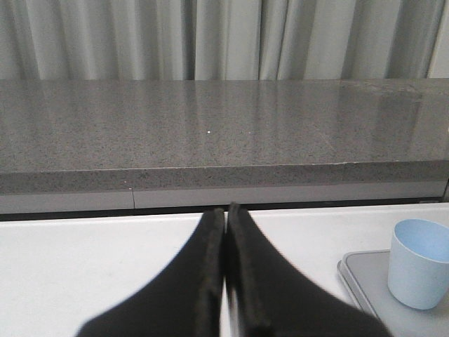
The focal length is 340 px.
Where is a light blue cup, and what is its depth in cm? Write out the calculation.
Location: (418, 269)
Endpoints: (418, 219), (418, 308)
Size in the image = 308 - 219 = 89 px
True size ≈ 10.0 cm
Distance = focal length · true size / size in the image = 340 · 10.0 / 89 = 38.2 cm
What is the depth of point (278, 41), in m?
1.125
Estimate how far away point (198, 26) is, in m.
1.076
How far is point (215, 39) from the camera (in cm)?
111.7
